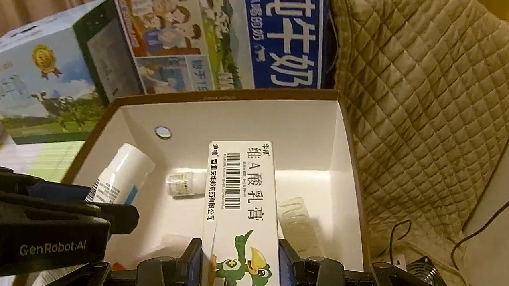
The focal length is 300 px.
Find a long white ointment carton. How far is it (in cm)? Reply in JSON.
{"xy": [242, 217], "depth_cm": 13.8}
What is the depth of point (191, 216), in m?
0.338
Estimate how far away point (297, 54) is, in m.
0.339
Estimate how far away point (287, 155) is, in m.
0.345
